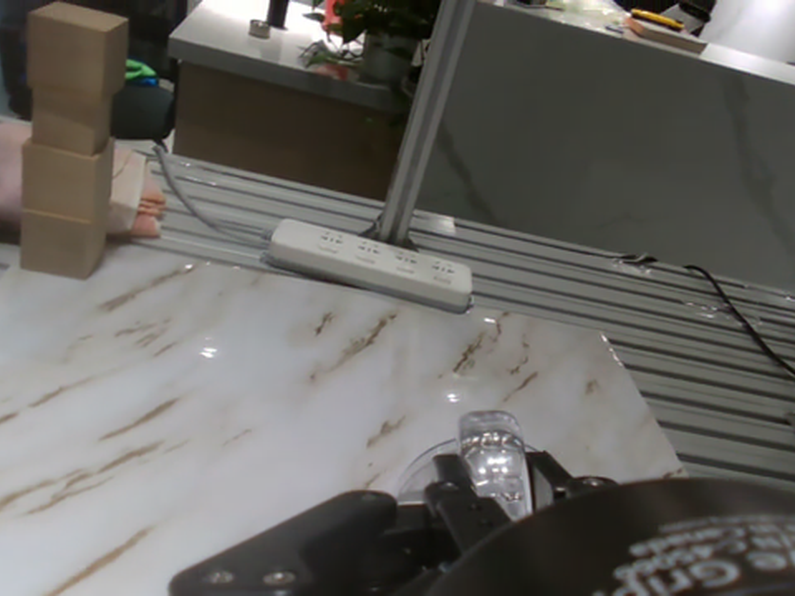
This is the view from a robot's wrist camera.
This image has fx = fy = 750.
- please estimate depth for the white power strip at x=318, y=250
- 78.9 centimetres
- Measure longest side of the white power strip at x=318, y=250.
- 21.6 centimetres
